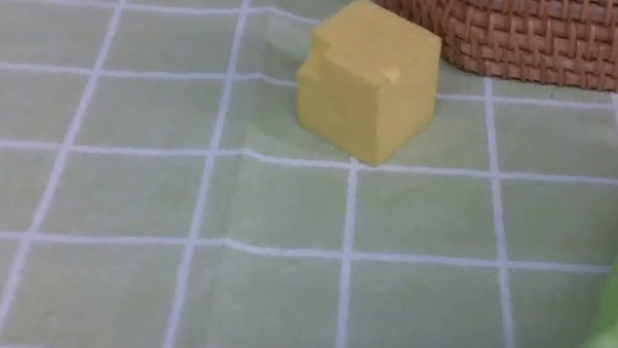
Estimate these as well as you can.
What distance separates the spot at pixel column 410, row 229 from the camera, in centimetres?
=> Around 27.5 centimetres.
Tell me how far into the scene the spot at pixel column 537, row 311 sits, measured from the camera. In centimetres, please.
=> 25.2 centimetres from the camera.
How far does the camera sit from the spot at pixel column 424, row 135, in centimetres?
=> 30.7 centimetres or so.
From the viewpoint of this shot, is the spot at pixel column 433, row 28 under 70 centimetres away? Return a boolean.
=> true
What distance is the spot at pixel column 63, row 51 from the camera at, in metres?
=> It's about 0.338 metres away.
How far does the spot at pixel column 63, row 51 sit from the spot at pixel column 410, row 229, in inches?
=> Looks like 5.9 inches.
